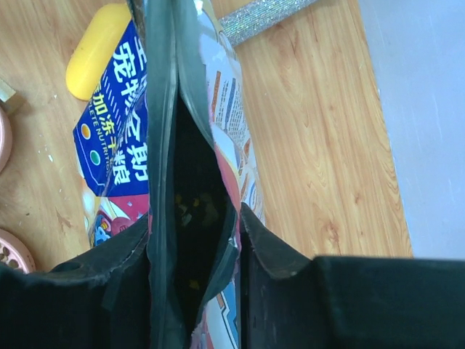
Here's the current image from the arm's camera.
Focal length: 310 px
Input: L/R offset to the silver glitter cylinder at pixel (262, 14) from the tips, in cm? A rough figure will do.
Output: 7cm to the right
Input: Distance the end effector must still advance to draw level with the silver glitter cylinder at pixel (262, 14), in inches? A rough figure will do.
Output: 13in
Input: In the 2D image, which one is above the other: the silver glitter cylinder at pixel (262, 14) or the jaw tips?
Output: the silver glitter cylinder at pixel (262, 14)
